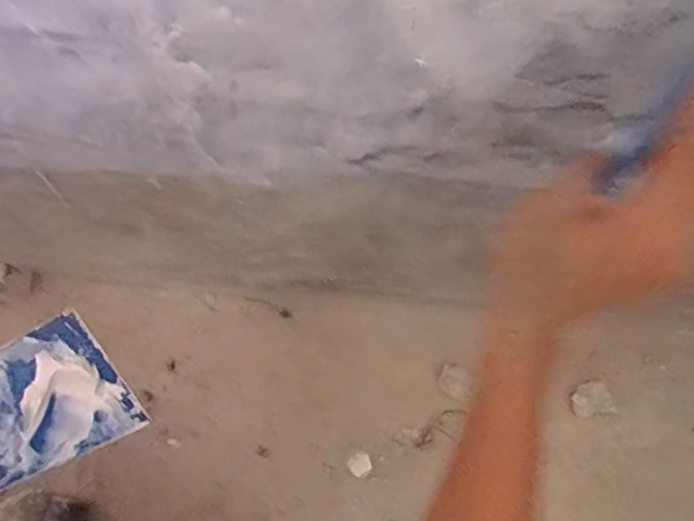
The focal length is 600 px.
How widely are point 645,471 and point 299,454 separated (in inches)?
15.06

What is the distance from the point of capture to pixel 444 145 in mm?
407

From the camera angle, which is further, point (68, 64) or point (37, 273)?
point (37, 273)

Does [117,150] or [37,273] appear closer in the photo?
[117,150]

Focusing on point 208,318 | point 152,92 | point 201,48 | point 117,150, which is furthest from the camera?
point 208,318

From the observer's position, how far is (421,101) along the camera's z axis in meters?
0.37

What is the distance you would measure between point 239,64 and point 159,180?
0.527 feet

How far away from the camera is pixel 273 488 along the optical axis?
0.61 meters

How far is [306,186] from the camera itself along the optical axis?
46.7 cm

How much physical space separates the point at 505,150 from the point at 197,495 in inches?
18.20

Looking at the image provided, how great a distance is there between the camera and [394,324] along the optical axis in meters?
0.65

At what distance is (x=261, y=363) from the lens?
2.168 feet

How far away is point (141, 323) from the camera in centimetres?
67.7

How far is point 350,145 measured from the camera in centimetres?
41.8

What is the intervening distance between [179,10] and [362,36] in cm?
9.8

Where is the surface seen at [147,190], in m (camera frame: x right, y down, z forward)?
(-0.166, -0.057, 0.496)

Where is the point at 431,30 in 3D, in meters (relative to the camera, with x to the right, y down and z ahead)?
(0.044, -0.119, 0.320)

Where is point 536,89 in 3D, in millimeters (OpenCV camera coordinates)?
(109, -98, 354)

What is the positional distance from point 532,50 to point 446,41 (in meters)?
0.05

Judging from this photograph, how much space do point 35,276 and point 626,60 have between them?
0.64 m

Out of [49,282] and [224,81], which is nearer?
[224,81]

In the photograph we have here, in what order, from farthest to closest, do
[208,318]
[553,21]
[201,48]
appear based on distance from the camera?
[208,318] > [201,48] > [553,21]

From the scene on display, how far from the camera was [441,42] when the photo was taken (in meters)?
0.33
